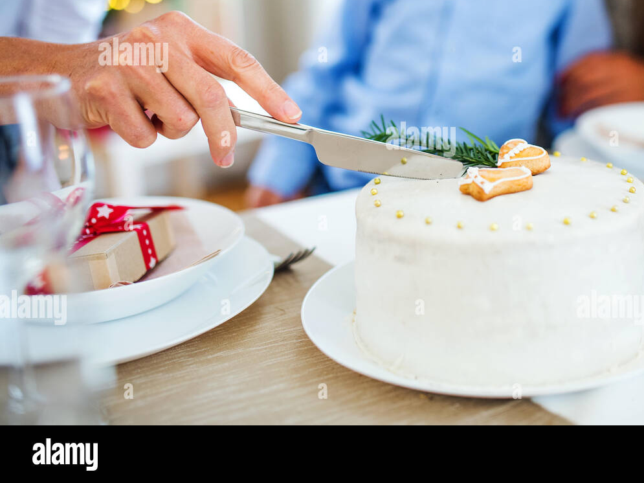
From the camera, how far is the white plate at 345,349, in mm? 638 mm
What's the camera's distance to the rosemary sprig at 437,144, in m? 0.767 m
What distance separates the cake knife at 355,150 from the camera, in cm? 70.0 cm
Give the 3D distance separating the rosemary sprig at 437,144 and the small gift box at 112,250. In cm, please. 25.0 cm
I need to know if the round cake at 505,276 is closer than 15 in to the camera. nope
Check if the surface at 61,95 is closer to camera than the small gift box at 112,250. yep
